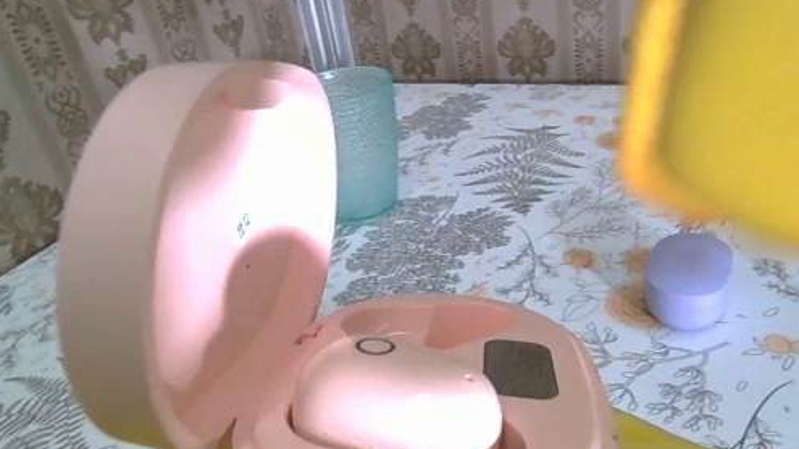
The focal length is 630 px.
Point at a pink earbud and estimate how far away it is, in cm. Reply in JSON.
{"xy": [402, 402], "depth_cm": 5.8}
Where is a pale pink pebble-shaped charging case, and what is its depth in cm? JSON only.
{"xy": [200, 214], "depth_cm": 6.8}
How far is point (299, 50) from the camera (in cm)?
78.7
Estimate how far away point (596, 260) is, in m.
0.378
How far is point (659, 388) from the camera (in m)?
0.285
